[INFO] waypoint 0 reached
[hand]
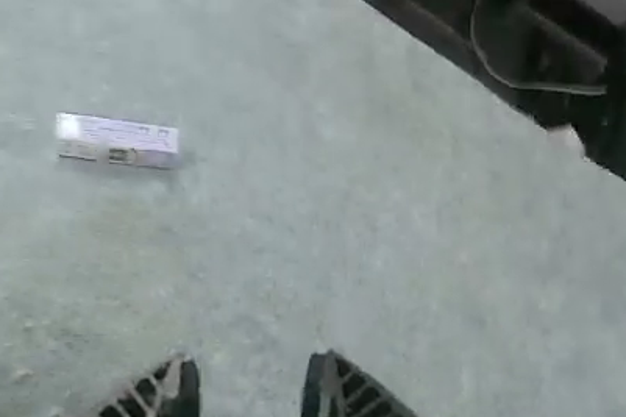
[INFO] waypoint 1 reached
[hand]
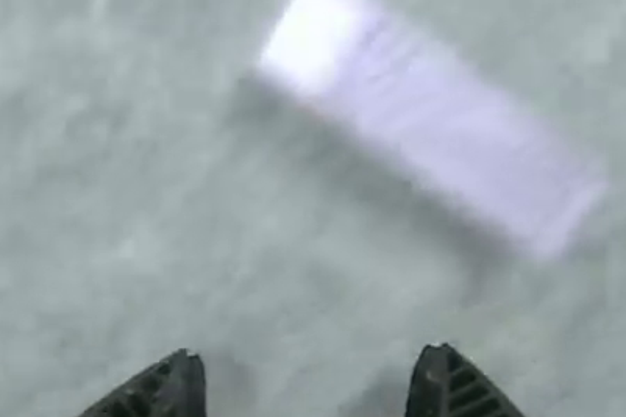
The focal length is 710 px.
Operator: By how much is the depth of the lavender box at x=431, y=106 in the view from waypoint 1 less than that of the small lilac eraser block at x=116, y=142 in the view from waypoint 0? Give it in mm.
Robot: 245 millimetres
